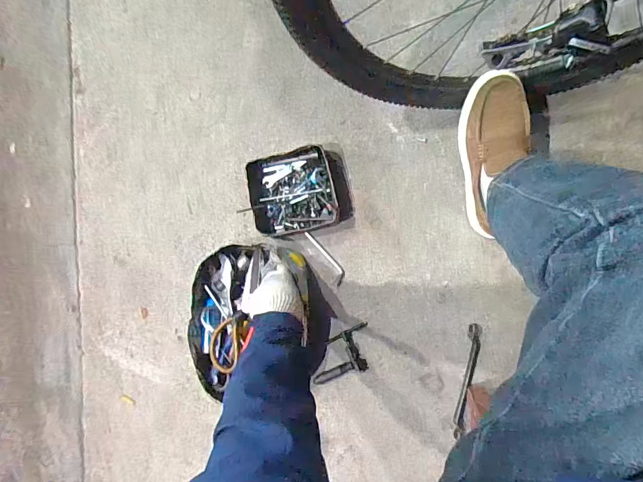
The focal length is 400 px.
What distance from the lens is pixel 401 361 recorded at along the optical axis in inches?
30.28

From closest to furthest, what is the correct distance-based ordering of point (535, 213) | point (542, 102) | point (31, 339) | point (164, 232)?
point (535, 213), point (542, 102), point (164, 232), point (31, 339)

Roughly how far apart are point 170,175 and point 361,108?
0.414 meters

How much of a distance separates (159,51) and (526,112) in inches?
27.78

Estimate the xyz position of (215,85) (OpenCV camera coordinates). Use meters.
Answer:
(-0.208, -0.310, 0.811)

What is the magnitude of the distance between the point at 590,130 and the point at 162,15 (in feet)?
2.796

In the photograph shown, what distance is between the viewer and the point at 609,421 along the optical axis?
0.795ft

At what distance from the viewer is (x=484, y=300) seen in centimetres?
73.0

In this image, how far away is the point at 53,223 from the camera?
89.6 centimetres

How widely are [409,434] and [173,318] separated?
54.0cm

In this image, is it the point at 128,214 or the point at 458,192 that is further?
the point at 128,214

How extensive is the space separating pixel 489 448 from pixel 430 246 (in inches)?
18.36

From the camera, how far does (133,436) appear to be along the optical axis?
91.2cm

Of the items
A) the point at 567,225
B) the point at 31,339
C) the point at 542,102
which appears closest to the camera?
the point at 567,225

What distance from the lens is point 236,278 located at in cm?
80.5

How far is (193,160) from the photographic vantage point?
32.96 inches

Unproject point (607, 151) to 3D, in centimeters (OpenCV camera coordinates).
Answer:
(51.7, -16.3, 67.9)

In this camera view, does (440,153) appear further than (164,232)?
No

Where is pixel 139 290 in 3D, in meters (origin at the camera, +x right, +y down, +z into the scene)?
(-0.385, 0.106, 0.886)

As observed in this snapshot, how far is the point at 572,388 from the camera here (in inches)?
10.19

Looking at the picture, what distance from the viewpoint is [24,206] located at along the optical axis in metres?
0.905

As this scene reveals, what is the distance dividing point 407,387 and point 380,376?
57 millimetres
